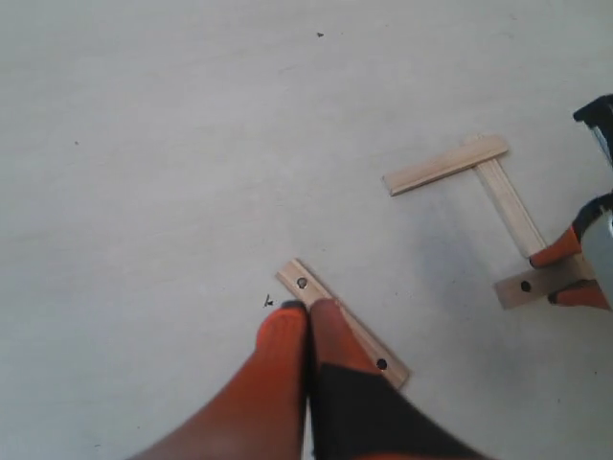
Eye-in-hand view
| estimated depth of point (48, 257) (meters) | 0.31 |
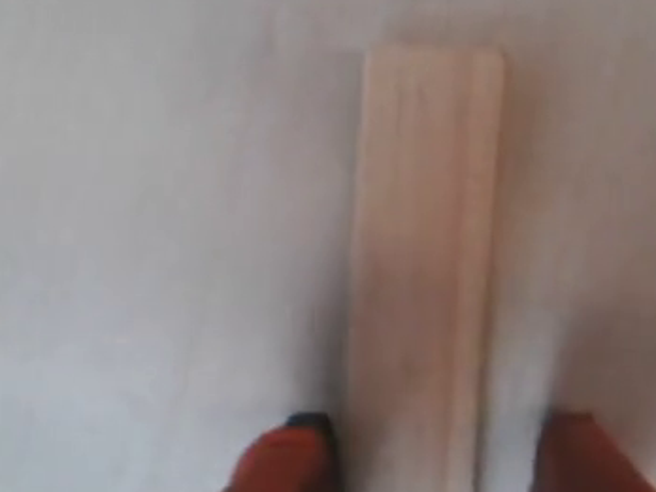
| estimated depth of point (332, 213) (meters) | 0.12 |
